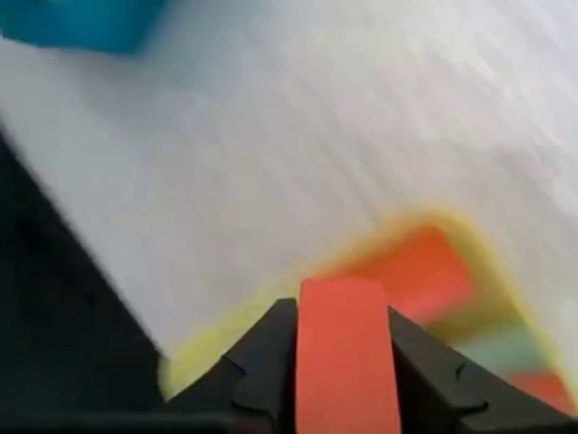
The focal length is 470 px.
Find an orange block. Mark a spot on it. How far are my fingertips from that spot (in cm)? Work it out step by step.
Where the fingertips would meet: at (332, 321), depth ≈ 10.9 cm
Orange block: at (348, 414), depth ≈ 6.9 cm
Forward = object depth − fingertip depth = 6.9 − 10.9 = -4.0 cm
Right of the fingertips ≈ -0.2 cm
Down from the fingertips ≈ 0.7 cm
Distance = √(forward² + right² + down²) = √((-4.0)² + (-0.2)² + 0.7²) = 4.1 cm
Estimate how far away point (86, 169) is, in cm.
28.0
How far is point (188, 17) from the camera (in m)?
0.238
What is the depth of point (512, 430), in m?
0.052
